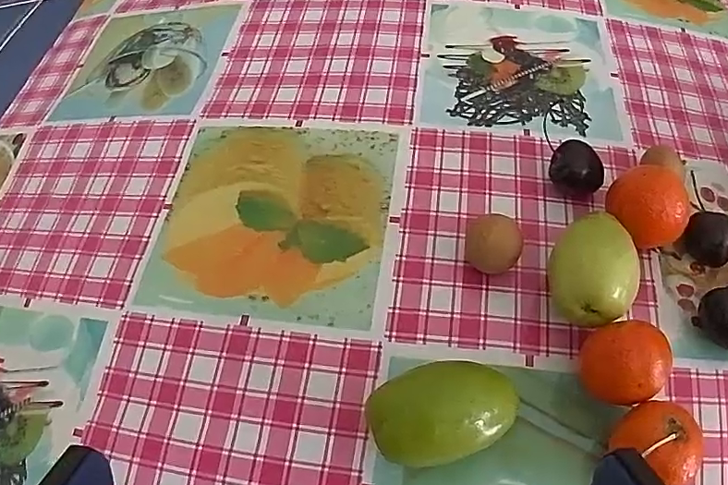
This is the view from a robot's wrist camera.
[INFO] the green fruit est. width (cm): 3.7
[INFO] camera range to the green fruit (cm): 19.0
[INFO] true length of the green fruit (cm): 5.5
